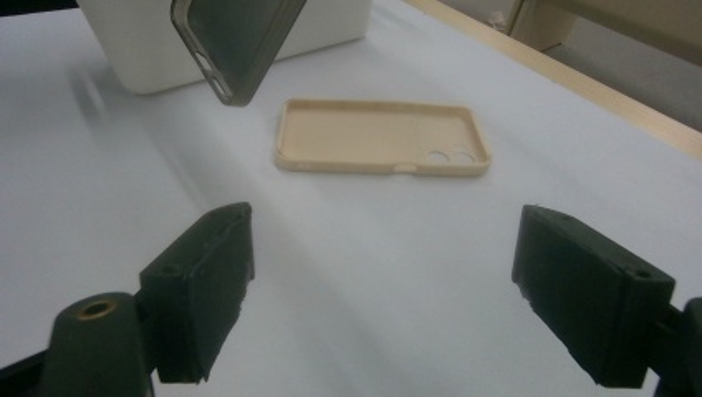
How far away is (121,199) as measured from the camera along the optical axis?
24.0cm

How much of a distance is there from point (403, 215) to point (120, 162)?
0.209 metres

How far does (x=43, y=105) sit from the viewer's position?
0.295 metres

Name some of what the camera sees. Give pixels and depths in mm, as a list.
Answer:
- beige phone case (381,138): 298 mm

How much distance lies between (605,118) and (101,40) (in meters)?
0.447

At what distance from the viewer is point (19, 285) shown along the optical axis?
0.645ft

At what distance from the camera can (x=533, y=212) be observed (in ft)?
0.288

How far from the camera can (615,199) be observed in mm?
274

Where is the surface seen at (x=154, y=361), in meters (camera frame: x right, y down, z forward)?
(-0.036, 0.030, 0.066)

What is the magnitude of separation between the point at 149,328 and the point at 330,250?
0.163m

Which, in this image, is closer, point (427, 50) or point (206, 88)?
point (206, 88)

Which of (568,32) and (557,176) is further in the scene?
(568,32)

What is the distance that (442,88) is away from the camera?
35.9cm

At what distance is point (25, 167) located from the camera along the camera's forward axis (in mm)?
251

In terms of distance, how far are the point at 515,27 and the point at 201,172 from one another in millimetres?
1877

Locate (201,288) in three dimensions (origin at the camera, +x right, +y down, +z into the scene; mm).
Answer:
(-28, 17, 68)

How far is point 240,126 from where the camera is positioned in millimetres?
298

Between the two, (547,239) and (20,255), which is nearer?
(547,239)
